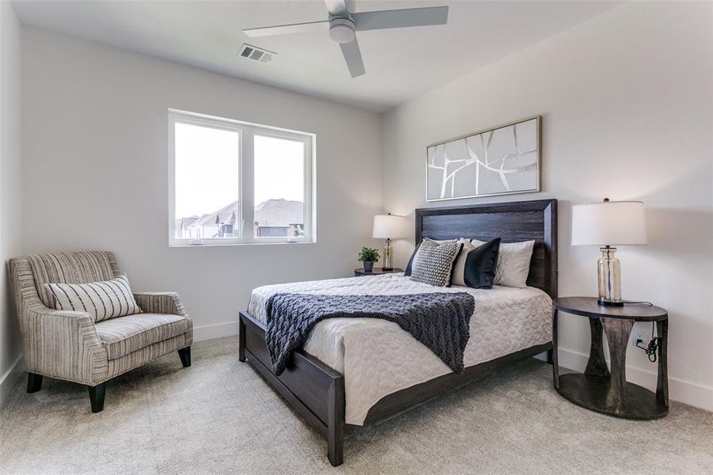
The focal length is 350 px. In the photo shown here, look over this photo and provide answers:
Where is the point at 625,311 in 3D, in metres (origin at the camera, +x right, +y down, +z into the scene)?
(1.62, 0.45, 2.08)

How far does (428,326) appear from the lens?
6.38ft

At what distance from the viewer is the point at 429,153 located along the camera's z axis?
3986 millimetres

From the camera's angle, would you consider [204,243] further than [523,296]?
Yes

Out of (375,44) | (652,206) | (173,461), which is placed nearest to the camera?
(173,461)

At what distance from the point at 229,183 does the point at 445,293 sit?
2.57 meters

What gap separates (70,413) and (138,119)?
7.90 feet

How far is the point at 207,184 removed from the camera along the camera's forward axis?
361cm

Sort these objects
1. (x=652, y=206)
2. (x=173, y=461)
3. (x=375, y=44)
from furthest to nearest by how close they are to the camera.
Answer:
(x=375, y=44), (x=652, y=206), (x=173, y=461)

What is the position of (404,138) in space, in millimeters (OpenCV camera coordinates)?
(613, -1252, 4402)

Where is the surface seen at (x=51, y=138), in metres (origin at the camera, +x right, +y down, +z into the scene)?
(-2.46, -0.80, 2.79)

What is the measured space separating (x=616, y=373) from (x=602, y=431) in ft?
1.26

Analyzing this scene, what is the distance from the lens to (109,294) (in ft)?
8.34

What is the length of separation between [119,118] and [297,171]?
1.81m

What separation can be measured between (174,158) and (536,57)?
345 cm

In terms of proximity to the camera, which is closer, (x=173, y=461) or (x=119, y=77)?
(x=173, y=461)

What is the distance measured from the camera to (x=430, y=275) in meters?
2.96

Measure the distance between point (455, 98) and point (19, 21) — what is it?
12.4 feet

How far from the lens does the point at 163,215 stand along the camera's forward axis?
3.29 meters

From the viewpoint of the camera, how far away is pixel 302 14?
99.0 inches

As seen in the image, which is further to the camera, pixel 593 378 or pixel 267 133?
pixel 267 133

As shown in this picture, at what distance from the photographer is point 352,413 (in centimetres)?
164

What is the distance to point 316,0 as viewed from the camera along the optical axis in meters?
2.36
